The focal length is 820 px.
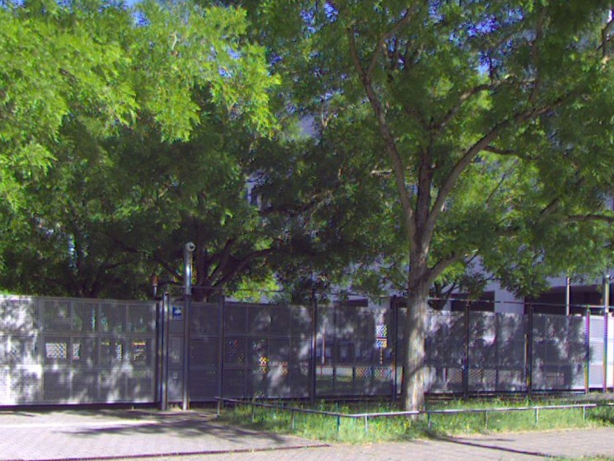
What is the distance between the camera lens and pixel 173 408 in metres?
15.6

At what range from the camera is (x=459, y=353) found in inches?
863

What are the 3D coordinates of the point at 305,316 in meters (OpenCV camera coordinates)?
(-0.05, 1.94, 19.11)

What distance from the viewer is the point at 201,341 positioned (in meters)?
17.4

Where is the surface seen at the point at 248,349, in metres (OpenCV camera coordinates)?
(-1.33, 2.52, 18.08)

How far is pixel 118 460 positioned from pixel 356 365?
11263 millimetres

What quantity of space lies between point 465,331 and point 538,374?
312cm

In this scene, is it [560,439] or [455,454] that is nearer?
[455,454]

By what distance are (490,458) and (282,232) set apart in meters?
12.1

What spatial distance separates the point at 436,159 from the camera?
14.5m

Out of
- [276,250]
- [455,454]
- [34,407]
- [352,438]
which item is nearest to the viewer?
[455,454]

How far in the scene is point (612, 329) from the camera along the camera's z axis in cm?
2631

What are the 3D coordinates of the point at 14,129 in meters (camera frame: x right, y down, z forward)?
(-2.54, -0.85, 7.07)

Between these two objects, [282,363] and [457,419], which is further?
[282,363]

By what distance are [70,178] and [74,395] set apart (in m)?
4.43

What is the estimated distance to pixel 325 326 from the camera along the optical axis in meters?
19.4

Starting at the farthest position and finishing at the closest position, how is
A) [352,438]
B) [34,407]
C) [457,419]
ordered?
[34,407] → [457,419] → [352,438]

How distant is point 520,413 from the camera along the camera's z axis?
1471 cm

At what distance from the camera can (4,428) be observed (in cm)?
1156

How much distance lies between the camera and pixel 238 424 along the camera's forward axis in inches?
521

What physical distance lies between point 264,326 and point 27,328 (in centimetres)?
539

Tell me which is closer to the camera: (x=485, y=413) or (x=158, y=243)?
(x=485, y=413)

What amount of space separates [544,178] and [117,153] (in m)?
7.89
